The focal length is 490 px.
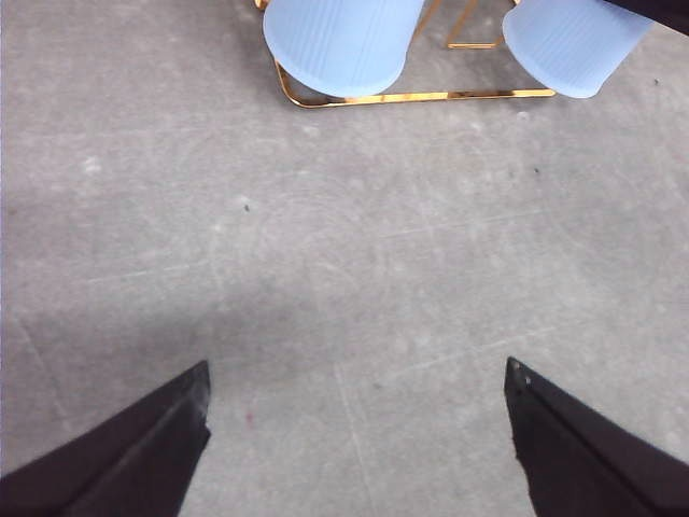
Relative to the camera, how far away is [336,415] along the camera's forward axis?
258 millimetres

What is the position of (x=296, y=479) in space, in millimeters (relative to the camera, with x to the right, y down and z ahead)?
(-30, 109, 241)

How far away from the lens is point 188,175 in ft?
0.91

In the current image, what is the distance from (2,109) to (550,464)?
29.8cm

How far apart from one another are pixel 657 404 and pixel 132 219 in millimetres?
349

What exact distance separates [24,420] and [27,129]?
147 millimetres

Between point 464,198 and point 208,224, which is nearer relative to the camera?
point 208,224

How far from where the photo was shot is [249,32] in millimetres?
326

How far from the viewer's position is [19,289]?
0.23 metres

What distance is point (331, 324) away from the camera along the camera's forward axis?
0.902 feet

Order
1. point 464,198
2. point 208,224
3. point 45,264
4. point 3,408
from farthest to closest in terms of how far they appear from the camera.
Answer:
1. point 464,198
2. point 208,224
3. point 45,264
4. point 3,408

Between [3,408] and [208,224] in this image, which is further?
[208,224]

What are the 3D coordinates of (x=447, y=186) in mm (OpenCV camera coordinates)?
(61, -49, 337)

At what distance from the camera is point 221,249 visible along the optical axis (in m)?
0.27

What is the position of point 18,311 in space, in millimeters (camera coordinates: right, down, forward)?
(-156, 25, 226)

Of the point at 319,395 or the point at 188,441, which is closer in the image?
the point at 188,441

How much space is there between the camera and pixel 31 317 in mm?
227

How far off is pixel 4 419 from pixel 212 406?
0.282ft

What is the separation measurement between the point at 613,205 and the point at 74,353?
37.6 cm

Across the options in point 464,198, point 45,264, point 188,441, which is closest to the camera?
point 188,441

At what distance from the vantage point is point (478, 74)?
38.5cm

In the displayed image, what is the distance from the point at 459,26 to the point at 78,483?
16.00 inches

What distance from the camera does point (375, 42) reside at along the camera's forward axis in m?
0.25
